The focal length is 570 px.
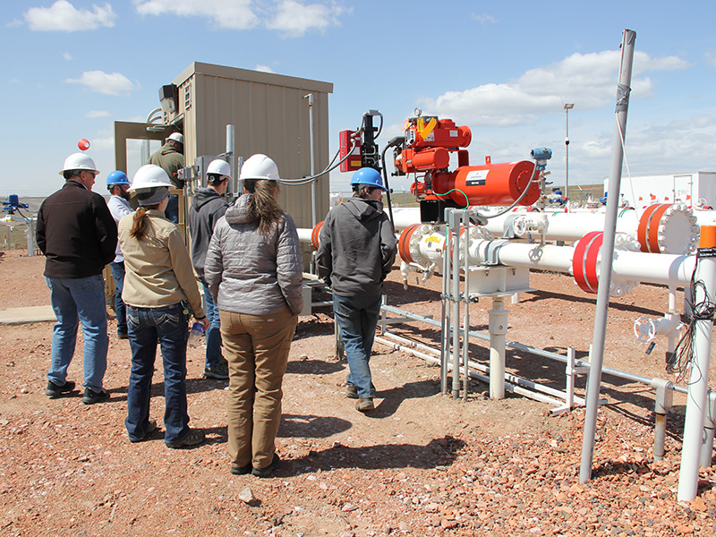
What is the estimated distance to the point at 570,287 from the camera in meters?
10.0

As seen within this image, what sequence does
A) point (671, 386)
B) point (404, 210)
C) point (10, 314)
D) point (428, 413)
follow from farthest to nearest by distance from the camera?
point (404, 210) → point (10, 314) → point (428, 413) → point (671, 386)

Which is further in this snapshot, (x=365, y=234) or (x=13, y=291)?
(x=13, y=291)

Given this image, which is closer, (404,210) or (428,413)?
(428,413)

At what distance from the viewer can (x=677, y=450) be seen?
3678 mm

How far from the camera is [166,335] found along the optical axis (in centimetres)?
362

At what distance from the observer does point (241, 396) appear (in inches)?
131

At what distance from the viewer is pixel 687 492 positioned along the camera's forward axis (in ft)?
10.0

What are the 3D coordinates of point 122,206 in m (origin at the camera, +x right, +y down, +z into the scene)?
(-2.51, -0.66, 6.10)

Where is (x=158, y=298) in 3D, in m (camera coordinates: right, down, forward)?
(-1.25, 0.19, 3.59)

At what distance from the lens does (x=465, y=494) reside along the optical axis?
10.6 ft

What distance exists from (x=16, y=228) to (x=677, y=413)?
36266mm

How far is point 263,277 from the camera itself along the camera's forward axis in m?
3.20

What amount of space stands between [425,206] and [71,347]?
318 centimetres

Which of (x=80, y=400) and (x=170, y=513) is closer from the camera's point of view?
(x=170, y=513)

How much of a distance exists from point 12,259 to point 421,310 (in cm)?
1188

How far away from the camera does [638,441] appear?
3.80 metres

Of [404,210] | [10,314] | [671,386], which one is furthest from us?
[404,210]

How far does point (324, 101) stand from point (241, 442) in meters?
5.75

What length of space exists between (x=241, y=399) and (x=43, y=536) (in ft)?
3.74

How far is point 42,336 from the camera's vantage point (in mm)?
6812

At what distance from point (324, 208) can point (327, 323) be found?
1795 mm

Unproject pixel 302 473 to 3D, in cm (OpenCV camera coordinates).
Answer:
(-33, 123, 342)
